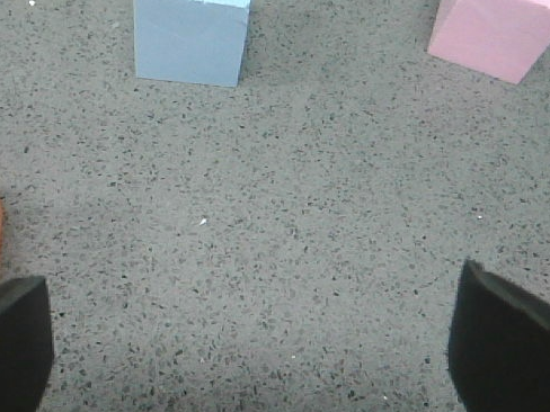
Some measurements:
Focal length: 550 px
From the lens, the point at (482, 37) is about 13.7 in away.
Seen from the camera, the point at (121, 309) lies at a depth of 9.7 in.
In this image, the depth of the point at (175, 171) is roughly 11.4 in.
